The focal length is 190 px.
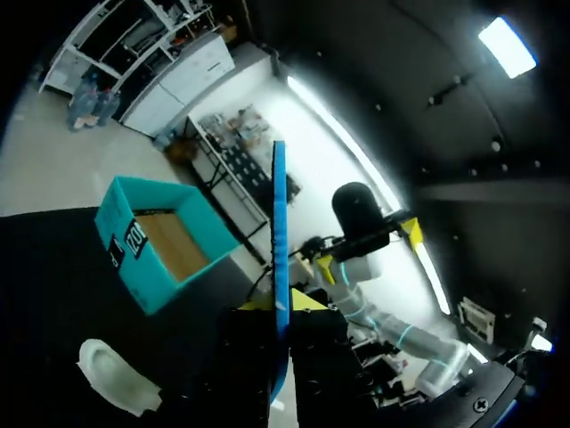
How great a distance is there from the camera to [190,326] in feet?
1.286

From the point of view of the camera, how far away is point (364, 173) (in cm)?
302.8

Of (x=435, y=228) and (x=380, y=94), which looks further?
(x=435, y=228)

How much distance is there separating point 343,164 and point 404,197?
1.229 m

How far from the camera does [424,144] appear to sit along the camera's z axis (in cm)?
210.4

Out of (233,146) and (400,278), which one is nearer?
(233,146)

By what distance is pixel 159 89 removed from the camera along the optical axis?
1.720 meters

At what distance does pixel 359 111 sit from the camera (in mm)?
2689

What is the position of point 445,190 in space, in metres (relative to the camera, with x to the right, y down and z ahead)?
(2.209, -0.404, 1.888)

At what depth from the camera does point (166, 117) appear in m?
2.321

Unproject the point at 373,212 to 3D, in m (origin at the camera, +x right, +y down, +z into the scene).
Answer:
(0.124, -0.010, 0.247)

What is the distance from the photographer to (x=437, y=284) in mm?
2683

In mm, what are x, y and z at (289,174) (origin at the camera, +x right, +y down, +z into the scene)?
(45, -755, 3082)

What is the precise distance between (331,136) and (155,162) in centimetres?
291.6

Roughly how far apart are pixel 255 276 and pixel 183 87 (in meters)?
3.195

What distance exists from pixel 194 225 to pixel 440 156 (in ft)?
9.964

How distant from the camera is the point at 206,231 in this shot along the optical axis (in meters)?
0.683

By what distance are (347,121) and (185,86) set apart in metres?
2.712

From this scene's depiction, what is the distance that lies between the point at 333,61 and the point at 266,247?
353.9 centimetres

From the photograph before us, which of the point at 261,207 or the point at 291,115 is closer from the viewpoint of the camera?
the point at 261,207

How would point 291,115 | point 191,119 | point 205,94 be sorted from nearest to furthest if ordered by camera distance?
point 205,94 < point 191,119 < point 291,115

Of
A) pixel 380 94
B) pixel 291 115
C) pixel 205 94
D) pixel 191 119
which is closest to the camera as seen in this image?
pixel 380 94

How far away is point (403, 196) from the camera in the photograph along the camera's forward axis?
9.054 feet
